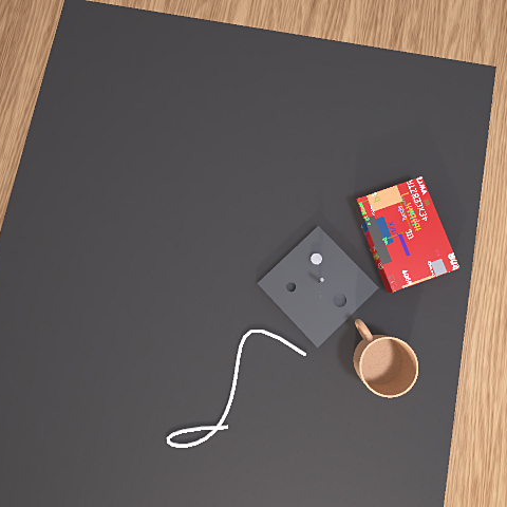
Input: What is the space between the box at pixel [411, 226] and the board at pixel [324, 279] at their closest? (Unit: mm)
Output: Approx. 13 mm.
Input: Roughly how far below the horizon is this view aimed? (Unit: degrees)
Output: Approx. 81°.
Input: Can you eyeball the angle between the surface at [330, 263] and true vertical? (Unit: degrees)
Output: Approx. 90°.
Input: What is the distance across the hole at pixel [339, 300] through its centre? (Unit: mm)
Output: Approx. 24 mm.
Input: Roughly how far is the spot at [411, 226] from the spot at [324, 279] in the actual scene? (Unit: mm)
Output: Approx. 174 mm.
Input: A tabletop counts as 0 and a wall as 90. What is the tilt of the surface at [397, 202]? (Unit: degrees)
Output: Approx. 0°.
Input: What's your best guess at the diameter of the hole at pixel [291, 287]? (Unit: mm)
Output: Approx. 17 mm.
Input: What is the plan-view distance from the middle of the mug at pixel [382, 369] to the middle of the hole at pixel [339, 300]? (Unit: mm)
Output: Approx. 122 mm.
